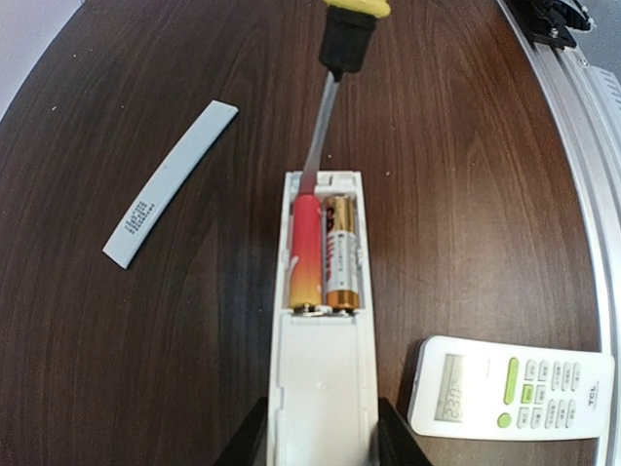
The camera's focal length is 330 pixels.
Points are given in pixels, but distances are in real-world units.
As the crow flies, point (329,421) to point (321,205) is 2.9 in.
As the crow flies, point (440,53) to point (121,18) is 17.6 in.
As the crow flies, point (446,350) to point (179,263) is 6.8 in.
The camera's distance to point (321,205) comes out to 4.7 in.
